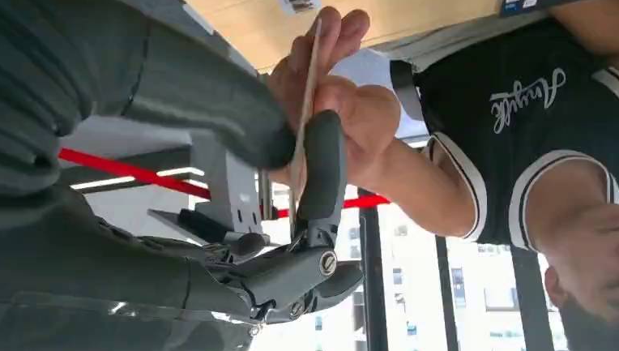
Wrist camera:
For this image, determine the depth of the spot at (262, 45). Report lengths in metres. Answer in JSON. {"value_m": 0.57}
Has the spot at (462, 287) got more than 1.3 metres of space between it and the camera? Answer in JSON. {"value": true}
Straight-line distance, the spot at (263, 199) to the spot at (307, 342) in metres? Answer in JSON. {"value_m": 2.71}
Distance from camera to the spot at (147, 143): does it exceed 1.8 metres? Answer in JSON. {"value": true}
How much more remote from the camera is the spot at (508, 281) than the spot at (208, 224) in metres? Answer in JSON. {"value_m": 1.92}
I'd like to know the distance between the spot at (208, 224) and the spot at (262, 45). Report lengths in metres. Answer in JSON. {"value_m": 0.82}
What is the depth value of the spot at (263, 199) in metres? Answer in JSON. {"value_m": 1.60}
